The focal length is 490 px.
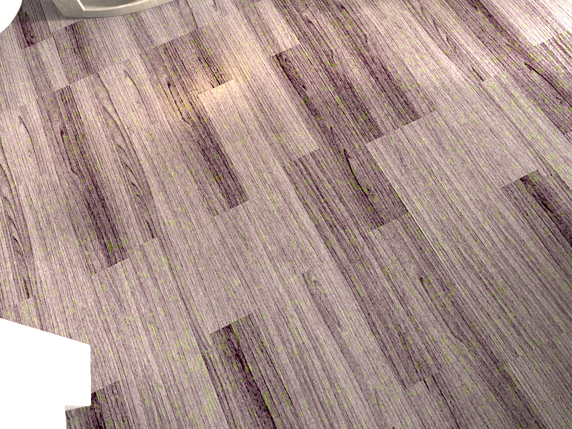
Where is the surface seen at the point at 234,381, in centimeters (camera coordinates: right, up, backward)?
(-12, -45, -118)

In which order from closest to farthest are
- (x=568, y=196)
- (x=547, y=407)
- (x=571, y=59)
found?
(x=547, y=407) → (x=568, y=196) → (x=571, y=59)

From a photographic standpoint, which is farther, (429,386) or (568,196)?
(568,196)

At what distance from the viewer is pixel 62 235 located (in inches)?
55.0

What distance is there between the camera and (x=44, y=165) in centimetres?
150

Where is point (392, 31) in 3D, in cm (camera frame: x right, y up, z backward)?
(34, 52, -157)

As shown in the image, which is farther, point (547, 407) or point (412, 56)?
point (412, 56)

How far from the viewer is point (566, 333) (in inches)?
45.3

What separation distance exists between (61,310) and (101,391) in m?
0.25

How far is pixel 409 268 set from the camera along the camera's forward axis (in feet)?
4.11

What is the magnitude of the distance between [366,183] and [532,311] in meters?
0.51

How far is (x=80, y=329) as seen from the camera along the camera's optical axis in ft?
4.19

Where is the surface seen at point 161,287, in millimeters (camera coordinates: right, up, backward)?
(-327, -243, -1301)

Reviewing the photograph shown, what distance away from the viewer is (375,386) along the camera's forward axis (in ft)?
3.77

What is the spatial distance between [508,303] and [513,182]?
328mm

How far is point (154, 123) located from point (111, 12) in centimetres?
49

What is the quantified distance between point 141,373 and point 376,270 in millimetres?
638

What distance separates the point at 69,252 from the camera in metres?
1.37

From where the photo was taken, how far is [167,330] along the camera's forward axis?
4.11ft

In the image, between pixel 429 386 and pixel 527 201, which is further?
pixel 527 201

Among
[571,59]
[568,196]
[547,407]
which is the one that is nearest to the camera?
[547,407]

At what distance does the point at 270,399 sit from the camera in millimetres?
1161

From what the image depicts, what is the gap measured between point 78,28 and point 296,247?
3.67 feet
